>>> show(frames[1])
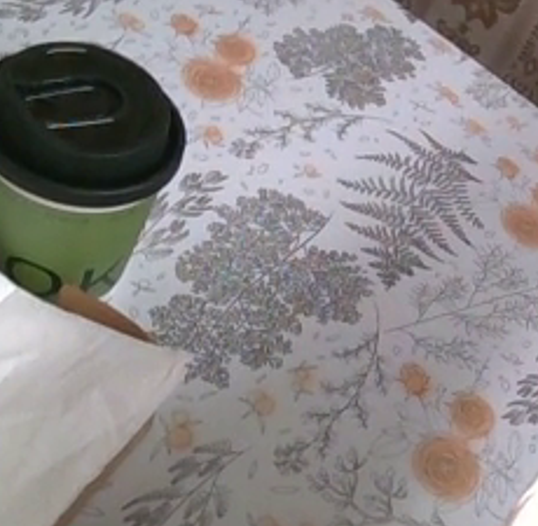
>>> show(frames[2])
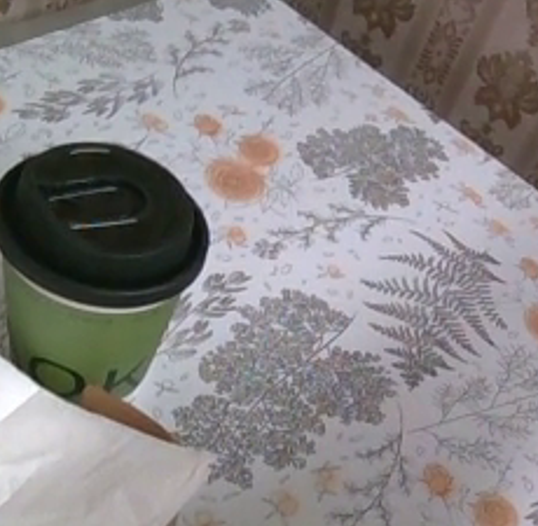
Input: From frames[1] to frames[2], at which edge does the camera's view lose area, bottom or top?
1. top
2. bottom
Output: 2
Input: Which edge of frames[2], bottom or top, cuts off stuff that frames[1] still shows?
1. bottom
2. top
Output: 1
